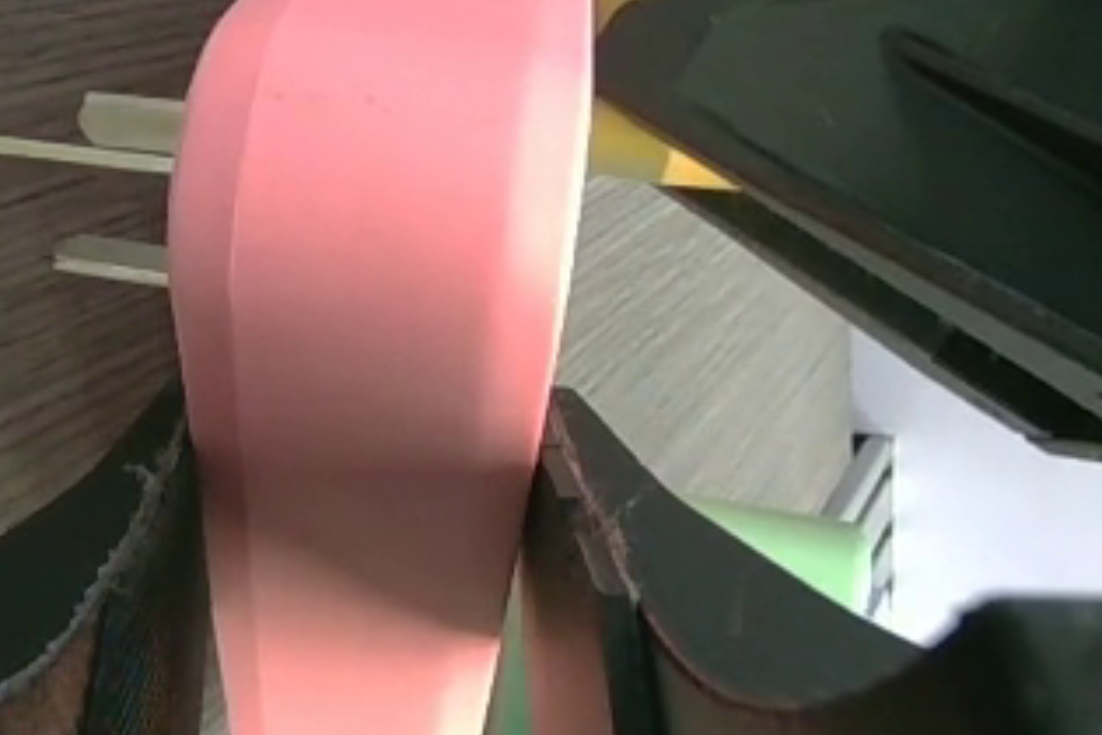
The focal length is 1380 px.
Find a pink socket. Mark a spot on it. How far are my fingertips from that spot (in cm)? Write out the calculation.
Where the fingertips would meet: at (378, 418), depth: about 14.9 cm
Pink socket: at (379, 173), depth: about 10.4 cm
Ahead = object depth - fingertip depth = 10.4 - 14.9 = -4.5 cm
Right of the fingertips: about 0.1 cm
Down from the fingertips: about -2.4 cm
Total distance = sqrt(ahead^2 + right^2 + down^2) = sqrt((-4.5)^2 + 0.1^2 + (-2.4)^2) = 5.1 cm
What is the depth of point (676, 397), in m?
0.38
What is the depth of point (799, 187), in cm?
16.3
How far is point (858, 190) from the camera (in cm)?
16.2
